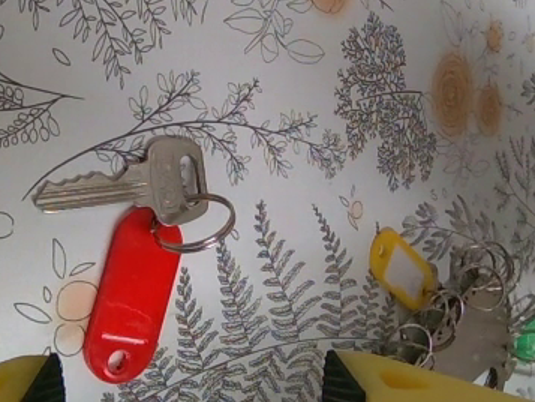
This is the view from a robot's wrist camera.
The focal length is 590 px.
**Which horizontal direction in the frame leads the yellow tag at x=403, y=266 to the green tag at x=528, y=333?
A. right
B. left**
A

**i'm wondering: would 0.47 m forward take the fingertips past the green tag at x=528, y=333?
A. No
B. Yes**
B

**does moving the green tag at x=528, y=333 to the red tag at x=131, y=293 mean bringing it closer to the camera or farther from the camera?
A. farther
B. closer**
B

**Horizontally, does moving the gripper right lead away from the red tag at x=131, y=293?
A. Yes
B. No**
A

